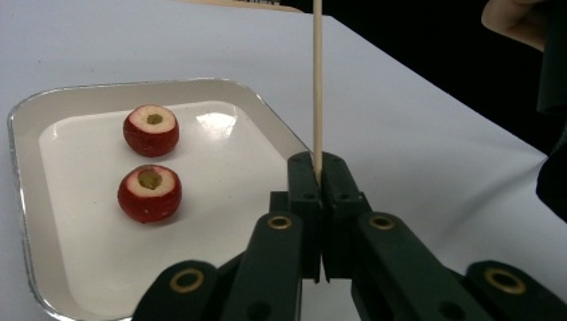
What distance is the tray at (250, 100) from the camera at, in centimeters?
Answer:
23.4 centimeters
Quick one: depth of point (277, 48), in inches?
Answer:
14.5 inches
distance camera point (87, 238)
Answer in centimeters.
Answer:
13.2 centimeters
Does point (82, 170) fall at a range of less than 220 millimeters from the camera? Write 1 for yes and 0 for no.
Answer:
1
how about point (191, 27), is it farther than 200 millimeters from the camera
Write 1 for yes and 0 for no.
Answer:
1
